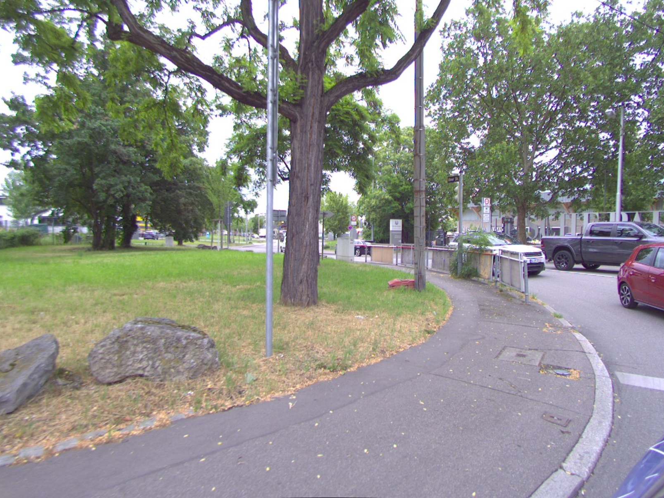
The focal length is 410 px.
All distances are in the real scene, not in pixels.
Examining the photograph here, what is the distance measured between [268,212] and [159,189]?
2587cm

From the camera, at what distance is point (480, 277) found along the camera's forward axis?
13235 millimetres

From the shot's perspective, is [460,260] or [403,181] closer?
[460,260]

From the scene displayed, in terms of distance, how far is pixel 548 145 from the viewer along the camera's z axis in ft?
120

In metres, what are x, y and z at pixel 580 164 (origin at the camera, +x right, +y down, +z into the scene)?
(19.43, -6.33, 32.09)

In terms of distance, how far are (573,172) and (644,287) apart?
27884mm

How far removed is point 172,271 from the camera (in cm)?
1239

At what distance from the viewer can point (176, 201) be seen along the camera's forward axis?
97.0 feet

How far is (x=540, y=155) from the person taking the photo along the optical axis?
123ft

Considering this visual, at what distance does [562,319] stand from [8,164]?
1089 inches

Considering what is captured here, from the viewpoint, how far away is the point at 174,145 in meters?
10.2

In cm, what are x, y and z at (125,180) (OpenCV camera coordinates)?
(-1144, -364, 2281)

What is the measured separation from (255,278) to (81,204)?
21.3 meters

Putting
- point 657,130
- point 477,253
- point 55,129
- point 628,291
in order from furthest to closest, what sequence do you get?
point 657,130 → point 477,253 → point 628,291 → point 55,129

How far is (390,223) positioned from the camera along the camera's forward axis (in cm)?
4155

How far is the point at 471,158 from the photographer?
34.9 m

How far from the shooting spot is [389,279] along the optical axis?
11566 mm

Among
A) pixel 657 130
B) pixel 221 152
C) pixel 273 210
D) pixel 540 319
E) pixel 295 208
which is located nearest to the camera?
pixel 273 210

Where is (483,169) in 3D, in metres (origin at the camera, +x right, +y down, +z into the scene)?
(11.60, -5.90, 31.48)

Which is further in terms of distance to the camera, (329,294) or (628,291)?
(628,291)

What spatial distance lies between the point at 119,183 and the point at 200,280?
15109mm

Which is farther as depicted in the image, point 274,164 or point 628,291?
point 628,291

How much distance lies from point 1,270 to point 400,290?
11.6 metres
